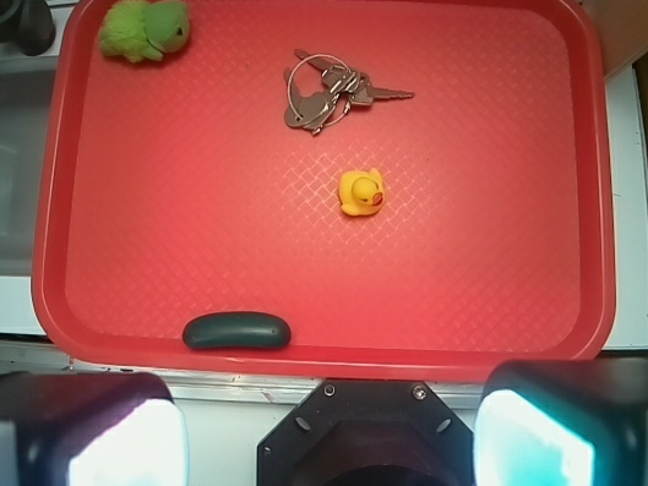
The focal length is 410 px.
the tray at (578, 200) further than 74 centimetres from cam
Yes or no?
No.

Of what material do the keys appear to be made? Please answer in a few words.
They appear to be metal.

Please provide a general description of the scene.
A red tray with rounded corners holds a few scattered items, seen from above. These include a fuzzy green toy in a corner, a bunch of keys on a ring, a small toy duck near the middle and a dark, elongated, rounded object near the lower edge. Dark parts of a gripper are visible along the bottom of the view.

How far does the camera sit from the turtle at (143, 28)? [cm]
29.7 centimetres.

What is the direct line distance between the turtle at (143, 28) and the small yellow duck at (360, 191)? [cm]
20.6 centimetres.

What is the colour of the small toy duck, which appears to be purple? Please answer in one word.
Yellow

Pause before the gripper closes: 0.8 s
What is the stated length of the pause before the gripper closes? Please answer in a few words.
0.8 seconds

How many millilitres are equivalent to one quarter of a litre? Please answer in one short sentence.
One quarter of a litre is equivalent to 250 millilitres.

